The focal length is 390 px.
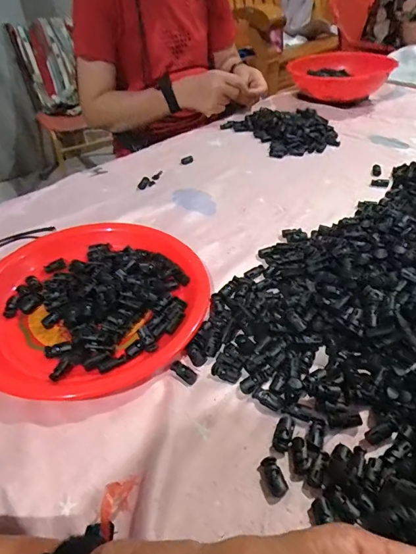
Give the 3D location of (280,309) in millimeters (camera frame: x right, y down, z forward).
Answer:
(76, 34, 414)

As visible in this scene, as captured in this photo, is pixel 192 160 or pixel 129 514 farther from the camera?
pixel 192 160

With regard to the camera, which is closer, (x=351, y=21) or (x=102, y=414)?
(x=102, y=414)

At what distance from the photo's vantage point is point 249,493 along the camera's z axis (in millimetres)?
302

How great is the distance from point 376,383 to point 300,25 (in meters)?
2.305

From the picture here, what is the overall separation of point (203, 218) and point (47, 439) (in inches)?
13.87

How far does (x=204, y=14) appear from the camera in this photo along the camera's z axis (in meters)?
0.934

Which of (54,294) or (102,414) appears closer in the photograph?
(102,414)

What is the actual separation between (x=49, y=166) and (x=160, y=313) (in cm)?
133.2

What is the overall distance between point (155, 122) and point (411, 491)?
0.870m

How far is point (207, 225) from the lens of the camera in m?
0.562

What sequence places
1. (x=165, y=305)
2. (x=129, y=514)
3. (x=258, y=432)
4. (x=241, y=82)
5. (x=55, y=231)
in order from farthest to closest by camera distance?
1. (x=241, y=82)
2. (x=55, y=231)
3. (x=165, y=305)
4. (x=258, y=432)
5. (x=129, y=514)

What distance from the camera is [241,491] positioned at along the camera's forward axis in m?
0.302

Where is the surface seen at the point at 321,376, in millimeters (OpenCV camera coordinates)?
(107, 93, 368)

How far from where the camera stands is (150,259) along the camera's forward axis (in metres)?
0.480

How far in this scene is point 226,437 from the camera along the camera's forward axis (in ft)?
1.094

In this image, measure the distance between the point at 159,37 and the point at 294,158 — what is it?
41.3 cm

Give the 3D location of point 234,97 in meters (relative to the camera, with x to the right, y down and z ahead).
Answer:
(0.057, -0.384, 0.835)

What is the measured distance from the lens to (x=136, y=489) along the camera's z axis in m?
0.301

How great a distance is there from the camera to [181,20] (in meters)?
0.867

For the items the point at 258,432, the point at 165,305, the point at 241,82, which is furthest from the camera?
the point at 241,82

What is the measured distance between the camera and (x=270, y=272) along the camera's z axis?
1.564 feet

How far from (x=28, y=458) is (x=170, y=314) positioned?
0.598ft
